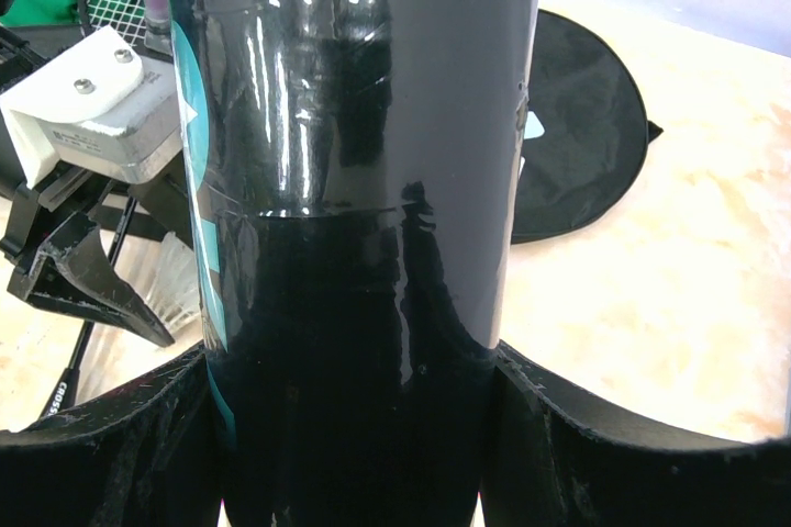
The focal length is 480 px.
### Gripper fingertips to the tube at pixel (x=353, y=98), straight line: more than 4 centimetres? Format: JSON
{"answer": true}

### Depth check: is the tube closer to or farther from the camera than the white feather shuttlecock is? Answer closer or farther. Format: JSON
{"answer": "closer"}

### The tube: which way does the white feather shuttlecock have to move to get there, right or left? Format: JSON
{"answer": "right"}

